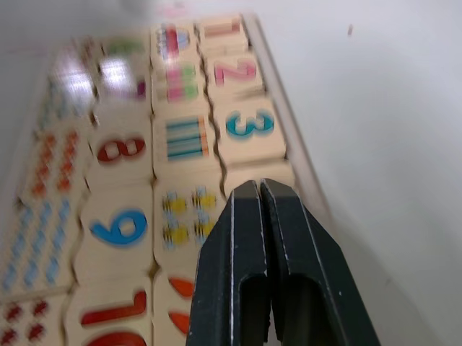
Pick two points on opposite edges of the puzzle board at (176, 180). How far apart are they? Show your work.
Real size: about 12.6 cm
Opposite edges: (19, 180), (315, 180)
Size in the image = 315 - 19 = 296 px
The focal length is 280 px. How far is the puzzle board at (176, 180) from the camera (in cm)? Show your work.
Depth = focal length * real size / size in the image = 280 * 12.6 / 296 = 11.9 cm
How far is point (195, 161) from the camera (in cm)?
11.7
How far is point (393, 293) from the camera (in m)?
0.091
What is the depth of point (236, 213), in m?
0.079
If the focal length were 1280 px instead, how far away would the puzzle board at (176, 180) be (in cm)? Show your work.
Depth = focal length * real size / size in the image = 1280 * 12.6 / 296 = 54.5 cm
